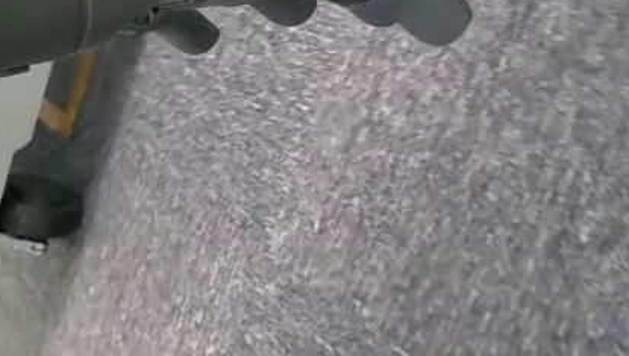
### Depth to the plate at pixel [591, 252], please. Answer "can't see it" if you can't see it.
can't see it

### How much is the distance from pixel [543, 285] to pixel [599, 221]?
Around 5.4 cm.

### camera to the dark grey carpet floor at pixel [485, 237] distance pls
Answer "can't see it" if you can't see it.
Around 45.2 cm.

